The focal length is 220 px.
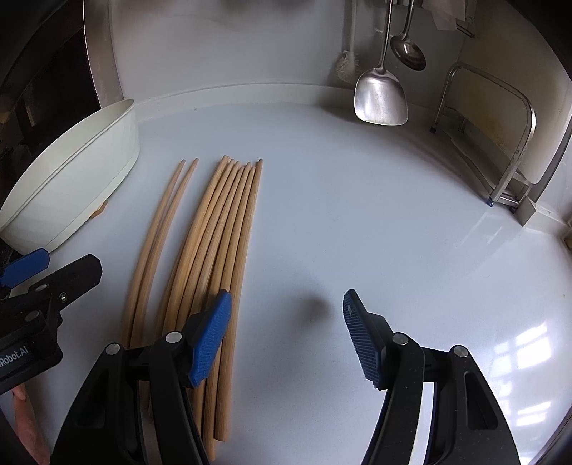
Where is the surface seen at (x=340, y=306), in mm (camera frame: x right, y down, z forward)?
(33, 39, 130)

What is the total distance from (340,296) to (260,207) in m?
0.096

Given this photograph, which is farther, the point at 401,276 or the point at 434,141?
the point at 434,141

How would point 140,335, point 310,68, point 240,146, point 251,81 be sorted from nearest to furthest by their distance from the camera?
1. point 140,335
2. point 240,146
3. point 310,68
4. point 251,81

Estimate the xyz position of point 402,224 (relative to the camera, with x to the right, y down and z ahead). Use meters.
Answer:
(0.100, -0.017, 0.172)

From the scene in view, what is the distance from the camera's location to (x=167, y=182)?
20.2 centimetres

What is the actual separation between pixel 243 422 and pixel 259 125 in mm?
325

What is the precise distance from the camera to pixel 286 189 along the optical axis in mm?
194

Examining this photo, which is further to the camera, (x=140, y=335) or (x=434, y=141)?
(x=434, y=141)

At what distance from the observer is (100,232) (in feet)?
0.530

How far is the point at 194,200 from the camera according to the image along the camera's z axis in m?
0.185

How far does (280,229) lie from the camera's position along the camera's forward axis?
166 mm

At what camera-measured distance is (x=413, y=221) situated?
17.5 centimetres

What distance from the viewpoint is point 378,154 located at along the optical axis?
0.242 m

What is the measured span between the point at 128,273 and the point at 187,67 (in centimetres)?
39.3

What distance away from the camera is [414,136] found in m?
0.293

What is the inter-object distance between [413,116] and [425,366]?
44.0cm

